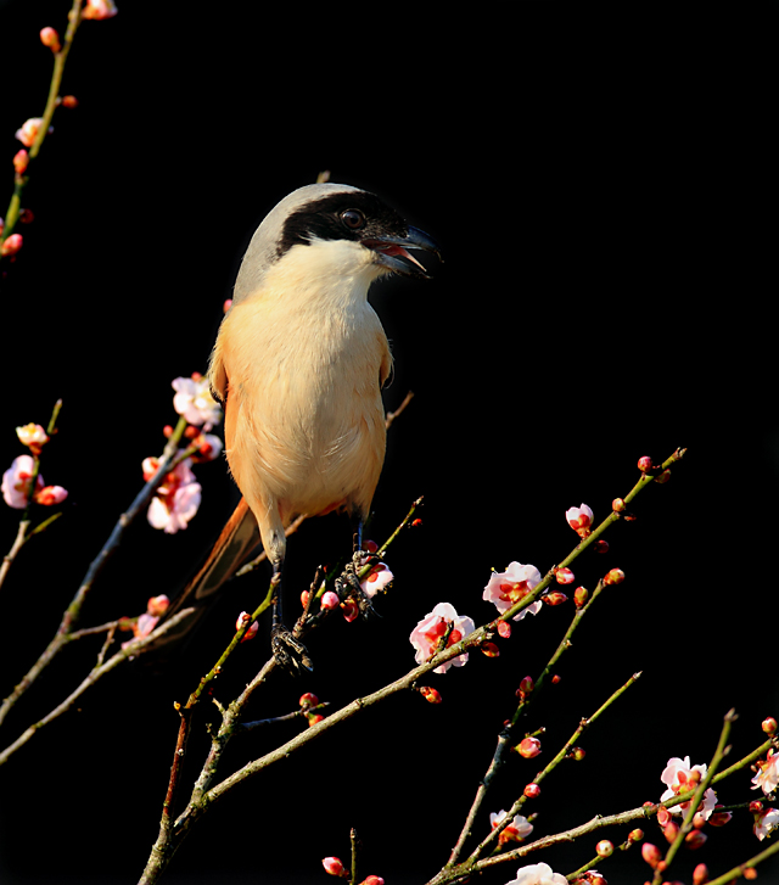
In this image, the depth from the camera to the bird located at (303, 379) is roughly 36 centimetres.
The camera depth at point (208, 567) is 39 centimetres.
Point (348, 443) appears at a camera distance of 37 centimetres.
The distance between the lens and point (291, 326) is 36 centimetres.
